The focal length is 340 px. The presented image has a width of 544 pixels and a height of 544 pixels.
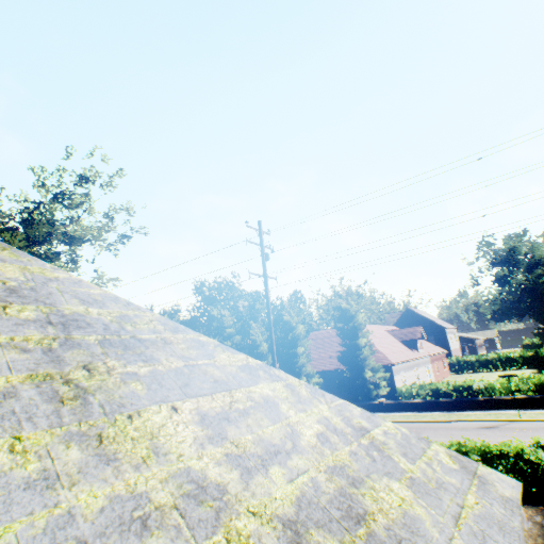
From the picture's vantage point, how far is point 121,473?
1447mm

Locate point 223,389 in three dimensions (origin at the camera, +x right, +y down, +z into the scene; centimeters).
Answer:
(-33, 78, 236)

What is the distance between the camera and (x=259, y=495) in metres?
1.65

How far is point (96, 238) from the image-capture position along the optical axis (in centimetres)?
2255

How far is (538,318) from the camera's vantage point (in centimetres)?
7515

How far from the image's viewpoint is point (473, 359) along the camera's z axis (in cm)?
5155

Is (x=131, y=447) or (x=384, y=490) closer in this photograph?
(x=131, y=447)

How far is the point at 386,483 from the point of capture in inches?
85.9

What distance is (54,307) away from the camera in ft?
7.80

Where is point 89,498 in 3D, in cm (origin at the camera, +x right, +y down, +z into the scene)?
(-66, 81, 130)

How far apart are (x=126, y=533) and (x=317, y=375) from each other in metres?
35.1

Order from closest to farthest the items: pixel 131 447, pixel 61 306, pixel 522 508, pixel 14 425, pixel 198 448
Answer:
1. pixel 14 425
2. pixel 131 447
3. pixel 198 448
4. pixel 61 306
5. pixel 522 508

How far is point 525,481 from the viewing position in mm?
9212

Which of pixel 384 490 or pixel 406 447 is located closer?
pixel 384 490

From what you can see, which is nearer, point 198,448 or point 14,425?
point 14,425

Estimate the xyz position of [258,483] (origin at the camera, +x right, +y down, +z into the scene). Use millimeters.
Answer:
(-65, 1019, 1717)

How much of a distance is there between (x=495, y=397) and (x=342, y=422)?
2621 cm

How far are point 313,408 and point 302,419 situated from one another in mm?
248

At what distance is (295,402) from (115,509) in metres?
1.51

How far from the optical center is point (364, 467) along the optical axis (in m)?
2.24

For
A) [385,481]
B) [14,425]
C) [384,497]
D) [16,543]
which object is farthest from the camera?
[385,481]

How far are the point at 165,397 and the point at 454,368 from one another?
59572 millimetres

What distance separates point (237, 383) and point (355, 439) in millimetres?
927
